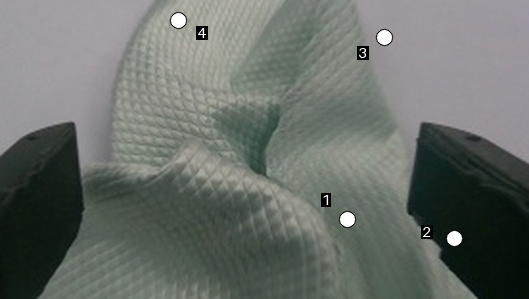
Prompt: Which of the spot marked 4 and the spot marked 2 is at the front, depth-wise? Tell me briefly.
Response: Should be the spot marked 2.

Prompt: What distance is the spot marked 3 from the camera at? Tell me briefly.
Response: Approximately 17.7 cm.

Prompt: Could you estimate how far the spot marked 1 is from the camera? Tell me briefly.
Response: Roughly 11.3 cm.

